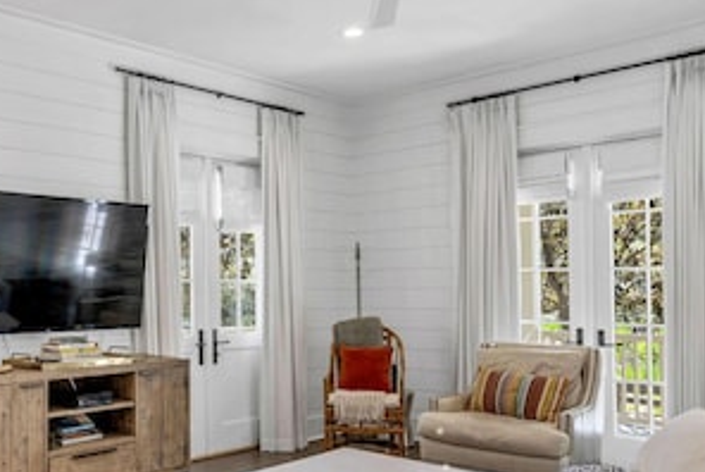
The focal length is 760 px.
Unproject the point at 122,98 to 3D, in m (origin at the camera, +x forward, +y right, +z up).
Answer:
(4.86, -1.52, 0.90)

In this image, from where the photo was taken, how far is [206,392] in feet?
17.8

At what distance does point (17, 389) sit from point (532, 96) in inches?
164

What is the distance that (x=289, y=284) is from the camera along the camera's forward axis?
19.4ft

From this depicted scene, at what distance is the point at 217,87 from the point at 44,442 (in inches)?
117

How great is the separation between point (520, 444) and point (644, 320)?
147 cm

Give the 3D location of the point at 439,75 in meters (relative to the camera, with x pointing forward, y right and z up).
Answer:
(6.21, 0.61, 1.22)

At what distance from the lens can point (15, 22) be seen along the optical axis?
4240 millimetres

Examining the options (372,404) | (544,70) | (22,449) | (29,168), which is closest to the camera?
(22,449)

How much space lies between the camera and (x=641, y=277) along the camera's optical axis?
5500 millimetres

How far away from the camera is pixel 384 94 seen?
6.64 metres

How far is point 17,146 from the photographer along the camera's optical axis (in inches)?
165

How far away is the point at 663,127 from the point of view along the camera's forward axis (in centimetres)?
540

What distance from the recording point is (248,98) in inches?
229

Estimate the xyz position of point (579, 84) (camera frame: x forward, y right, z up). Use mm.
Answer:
(5783, 1499, 1018)

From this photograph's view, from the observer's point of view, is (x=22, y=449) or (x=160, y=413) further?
(x=160, y=413)

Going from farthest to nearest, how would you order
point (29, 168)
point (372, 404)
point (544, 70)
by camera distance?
point (544, 70) > point (372, 404) > point (29, 168)

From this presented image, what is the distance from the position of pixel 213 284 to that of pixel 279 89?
1697 mm

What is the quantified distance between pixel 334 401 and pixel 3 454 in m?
2.27

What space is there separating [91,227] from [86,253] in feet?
0.54

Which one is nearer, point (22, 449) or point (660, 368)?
point (22, 449)

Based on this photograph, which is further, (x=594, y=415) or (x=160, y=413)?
(x=594, y=415)

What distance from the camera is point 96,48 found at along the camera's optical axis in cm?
472
